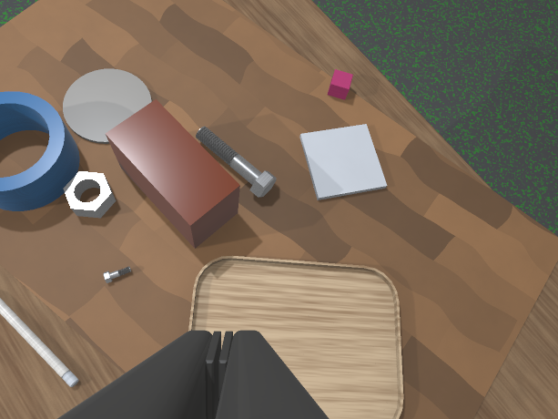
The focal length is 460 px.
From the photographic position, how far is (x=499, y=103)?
156.7 cm

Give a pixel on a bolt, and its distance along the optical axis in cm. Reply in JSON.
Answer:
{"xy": [116, 274], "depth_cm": 42.2}

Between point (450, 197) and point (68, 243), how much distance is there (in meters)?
0.391

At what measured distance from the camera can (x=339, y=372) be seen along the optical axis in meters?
0.418

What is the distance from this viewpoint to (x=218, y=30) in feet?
1.785

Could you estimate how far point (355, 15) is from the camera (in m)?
1.635

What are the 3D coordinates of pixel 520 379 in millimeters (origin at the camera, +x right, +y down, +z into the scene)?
(229, 161, 438)

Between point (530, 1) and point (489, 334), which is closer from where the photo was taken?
point (489, 334)

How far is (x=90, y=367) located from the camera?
1.312 feet

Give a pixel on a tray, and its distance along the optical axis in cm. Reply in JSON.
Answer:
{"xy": [315, 329], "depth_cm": 42.9}

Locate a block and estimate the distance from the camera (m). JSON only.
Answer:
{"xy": [175, 172], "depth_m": 0.399}

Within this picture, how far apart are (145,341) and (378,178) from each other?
282 millimetres

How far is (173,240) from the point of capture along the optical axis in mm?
448

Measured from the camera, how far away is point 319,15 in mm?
571

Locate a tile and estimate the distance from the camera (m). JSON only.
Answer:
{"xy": [342, 161], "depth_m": 0.493}

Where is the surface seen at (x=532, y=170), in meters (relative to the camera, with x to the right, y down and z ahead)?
(0.811, -0.124, 1.484)

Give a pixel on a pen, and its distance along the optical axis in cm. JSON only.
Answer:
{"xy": [31, 338], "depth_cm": 39.5}

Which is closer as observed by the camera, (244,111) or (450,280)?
(450,280)

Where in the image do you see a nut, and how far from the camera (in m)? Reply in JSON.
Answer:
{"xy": [85, 184], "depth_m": 0.446}

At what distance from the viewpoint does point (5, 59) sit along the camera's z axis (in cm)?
49.8

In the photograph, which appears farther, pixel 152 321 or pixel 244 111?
pixel 244 111

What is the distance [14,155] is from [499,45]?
1682 millimetres

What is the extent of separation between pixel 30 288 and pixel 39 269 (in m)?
0.018
